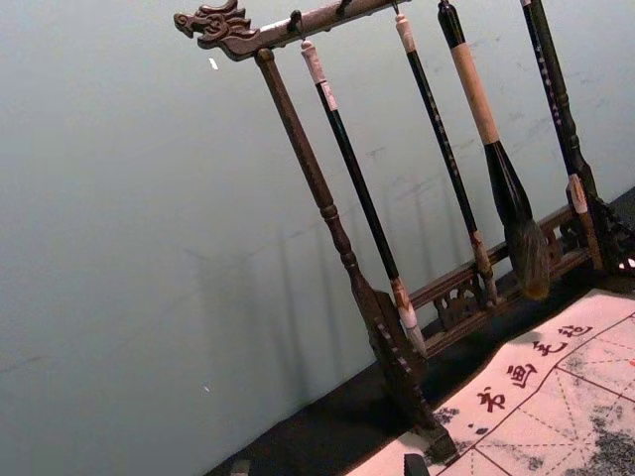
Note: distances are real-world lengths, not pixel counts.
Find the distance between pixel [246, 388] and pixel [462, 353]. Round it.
18 centimeters
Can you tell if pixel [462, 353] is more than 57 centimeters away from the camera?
no
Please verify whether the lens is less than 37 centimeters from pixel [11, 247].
yes
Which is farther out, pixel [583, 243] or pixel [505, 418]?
pixel [583, 243]
